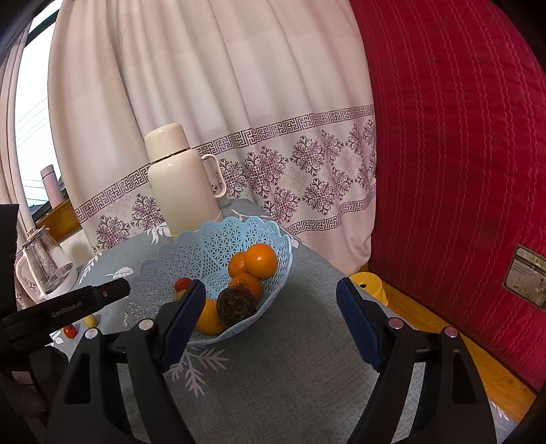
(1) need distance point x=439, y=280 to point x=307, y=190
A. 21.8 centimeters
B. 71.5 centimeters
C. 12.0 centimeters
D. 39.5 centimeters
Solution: B
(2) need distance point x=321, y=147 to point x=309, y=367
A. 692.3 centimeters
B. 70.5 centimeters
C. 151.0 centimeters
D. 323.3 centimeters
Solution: B
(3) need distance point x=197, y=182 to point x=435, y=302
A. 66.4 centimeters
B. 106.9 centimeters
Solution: B
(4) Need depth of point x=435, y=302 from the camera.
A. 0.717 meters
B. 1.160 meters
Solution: A
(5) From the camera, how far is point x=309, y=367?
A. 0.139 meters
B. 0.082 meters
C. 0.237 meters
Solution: A
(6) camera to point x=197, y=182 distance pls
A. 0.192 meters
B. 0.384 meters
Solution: B
